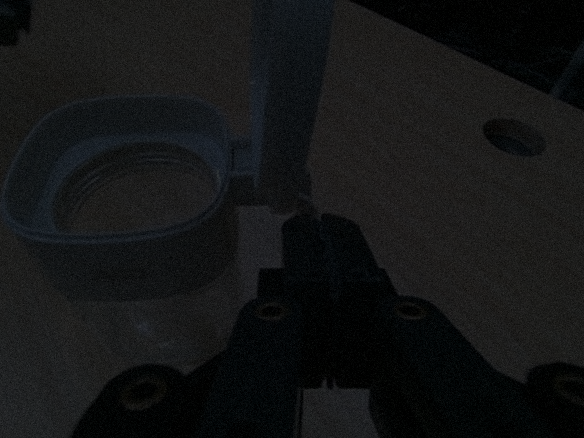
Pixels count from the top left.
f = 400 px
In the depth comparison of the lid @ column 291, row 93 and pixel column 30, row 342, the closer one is the lid @ column 291, row 93.
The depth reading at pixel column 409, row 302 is seven centimetres.
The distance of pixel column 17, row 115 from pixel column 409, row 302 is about thirty-five centimetres.
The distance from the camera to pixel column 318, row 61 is eight centimetres.
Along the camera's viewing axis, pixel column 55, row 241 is eleven centimetres out.
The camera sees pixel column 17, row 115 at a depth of thirty-one centimetres.
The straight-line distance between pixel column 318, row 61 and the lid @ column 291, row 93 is one centimetre.
